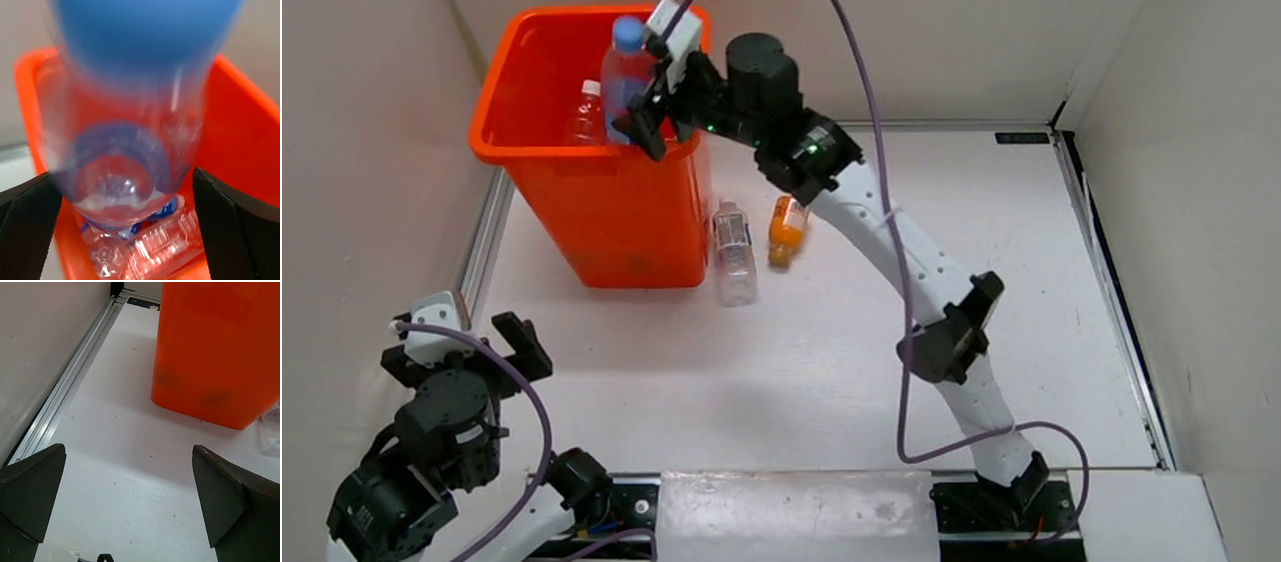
end effector approach distance the bin @ 256,118	6.0 inches
the bin @ 256,118 lateral side vs the fingertips	right
